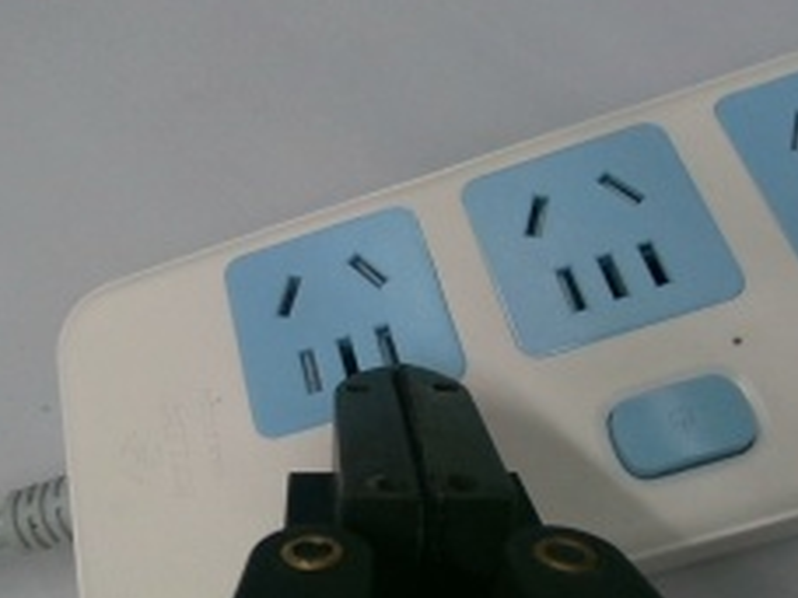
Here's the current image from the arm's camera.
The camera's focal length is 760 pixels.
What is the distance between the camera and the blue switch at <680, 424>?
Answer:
10.4 centimeters from the camera.
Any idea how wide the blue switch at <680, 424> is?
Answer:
Close to 1.1 centimeters.
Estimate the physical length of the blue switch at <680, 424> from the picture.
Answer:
Somewhere around 1.8 centimeters.
